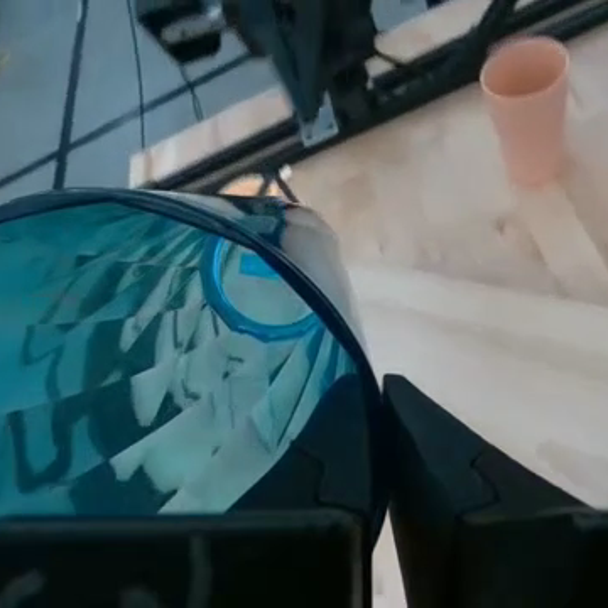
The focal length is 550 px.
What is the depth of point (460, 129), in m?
0.67
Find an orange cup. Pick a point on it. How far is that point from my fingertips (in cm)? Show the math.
Where the fingertips would meet: pixel (374, 405), depth ≈ 11.0 cm
Orange cup: pixel (527, 66), depth ≈ 51.4 cm
Ahead = object depth − fingertip depth = 51.4 − 11.0 = 40.4 cm
Right of the fingertips ≈ 18.3 cm
Down from the fingertips ≈ -24.8 cm
Straight-line distance = √(ahead² + right² + down²) = √(40.4² + 18.3² + (-24.8)²) = 50.8 cm
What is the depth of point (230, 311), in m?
0.16
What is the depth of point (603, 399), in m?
0.42
